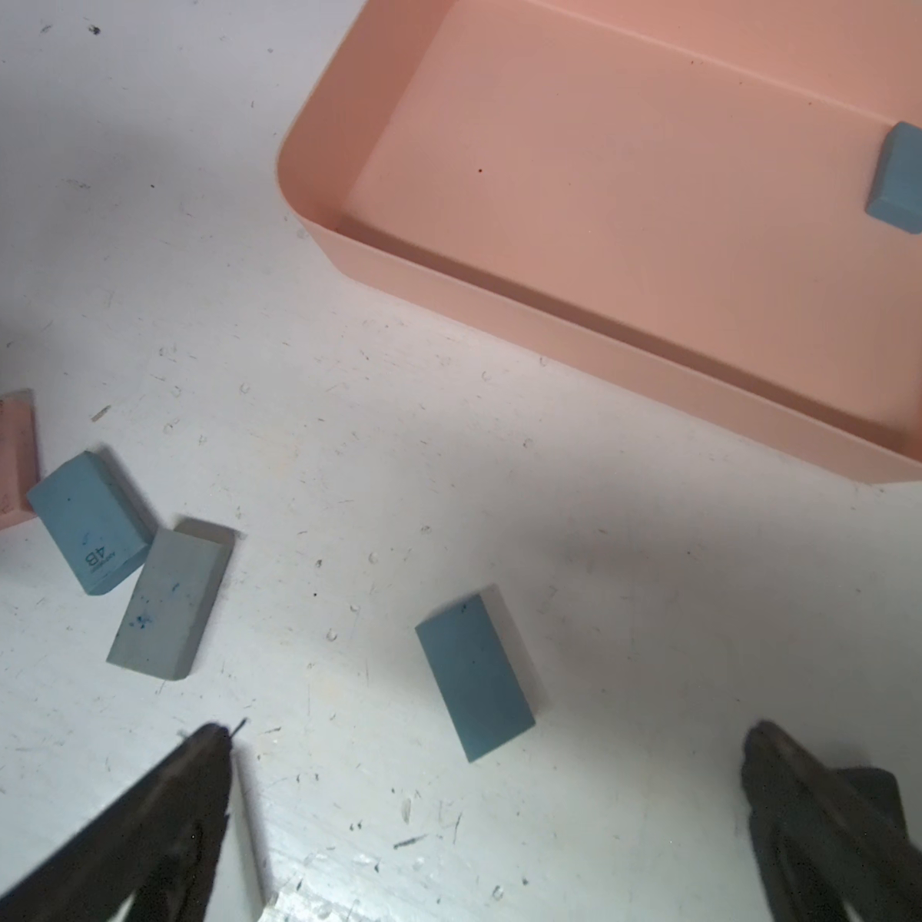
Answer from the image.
Would shifting the gripper slightly rightward, as seen by the camera, bring it nearer to the blue-grey eraser located at (173, 600)?
Answer:
no
Drawing a vertical divider line midway between the blue eraser located at (81, 504) and the small slate-blue rectangular rubber eraser located at (475, 677), which side of it is the small slate-blue rectangular rubber eraser located at (475, 677) on, right or left?
Answer:
right
If the blue eraser located at (81, 504) were pushed directly away from the centre of the photo, which way would it move in the image, right or left?
Answer:
left
To slide the blue-grey eraser located at (173, 600) away from the small slate-blue rectangular rubber eraser located at (475, 677), which way do I push it, left or right, from the camera's view?
Answer:
left
